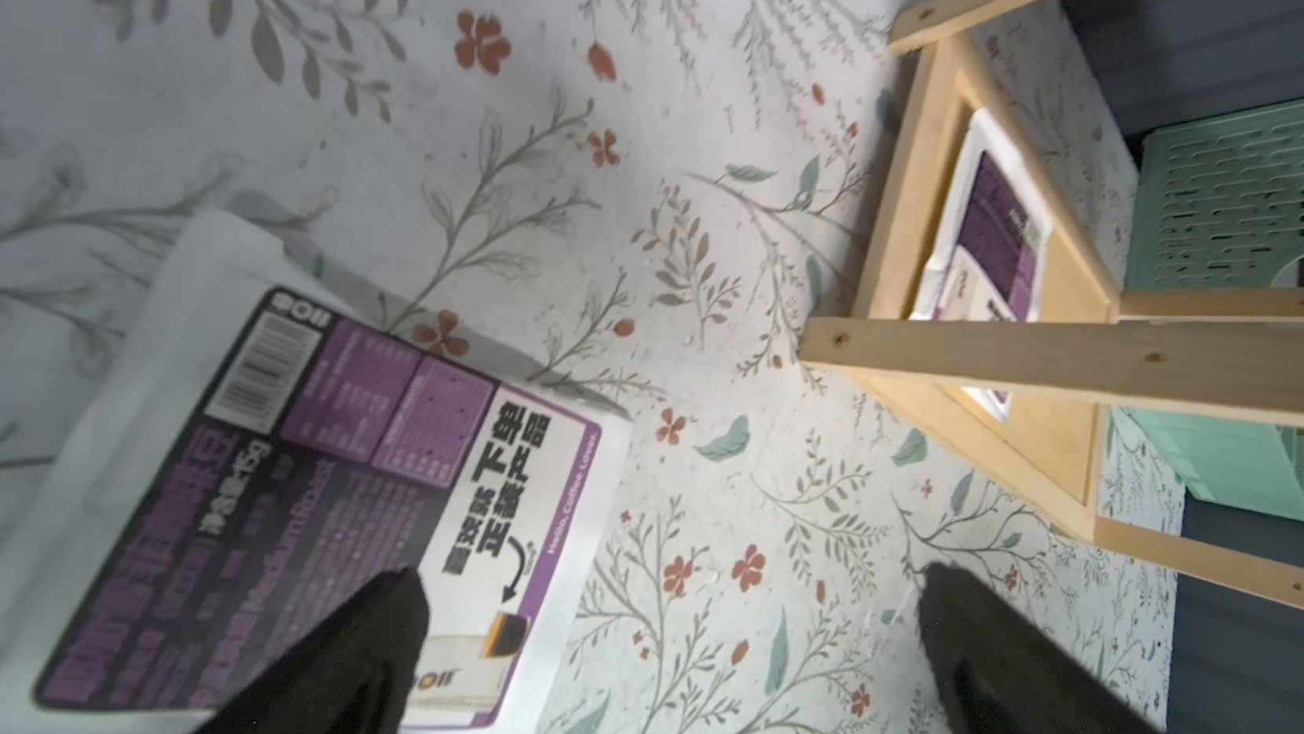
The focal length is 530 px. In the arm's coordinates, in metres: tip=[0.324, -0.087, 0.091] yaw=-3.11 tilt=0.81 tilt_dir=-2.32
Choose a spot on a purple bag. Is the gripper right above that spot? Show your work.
Purple bag: at (303, 478)
Spot straight below the gripper: (531, 508)
Error right in the picture: about -0.053 m
Error up in the picture: about 0.016 m
Picture right, in the arm's axes = (cos(yaw), sin(yaw)) = (cos(-3.11), sin(-3.11)) = (-1.000, -0.032)
Picture up, in the arm's axes = (-sin(yaw), cos(yaw)) = (0.032, -1.000)
Move = error right * picture right + error up * picture up = -0.053 * (-1.000, -0.032) + 0.016 * (0.032, -1.000) = (0.054, -0.014) m
Goal = tip + move = (0.324, -0.087) + (0.054, -0.014) = (0.378, -0.101) m
Length of the move = sqrt(0.054^2 + (-0.014)^2) = 0.056 m
Lined up (within 0.02 m)? 0.056 >= 0.02, so no
